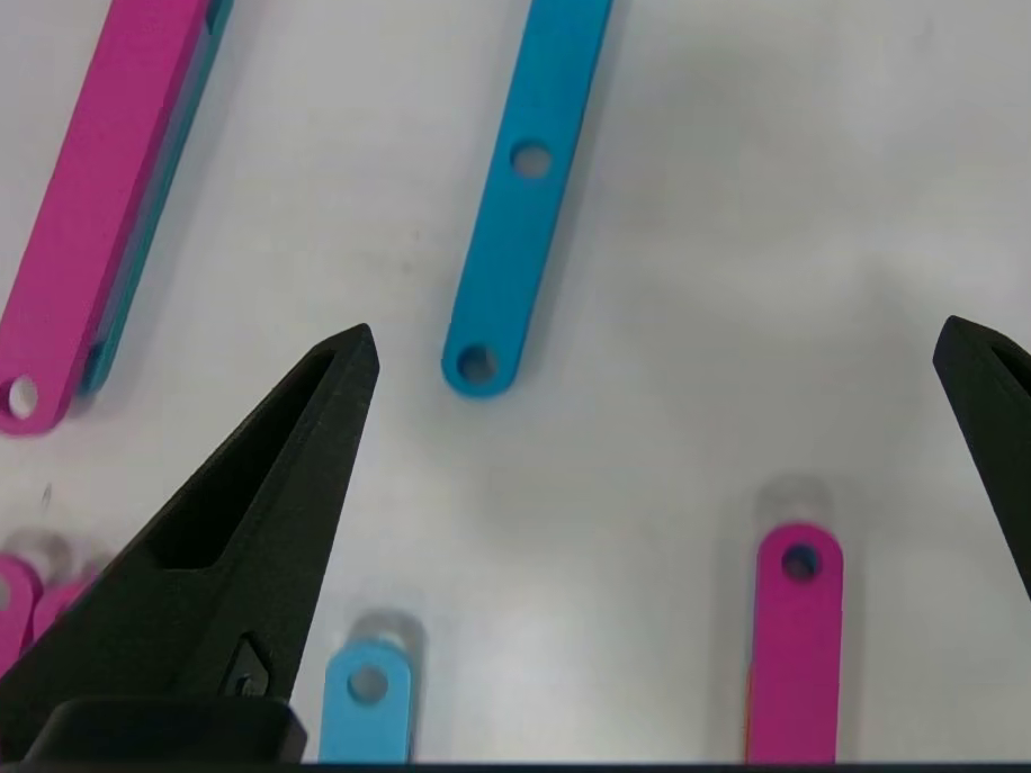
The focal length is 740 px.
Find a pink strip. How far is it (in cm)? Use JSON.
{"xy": [33, 332], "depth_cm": 16.7}
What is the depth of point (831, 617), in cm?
17.0
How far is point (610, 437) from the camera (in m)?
0.179
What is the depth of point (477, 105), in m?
0.180
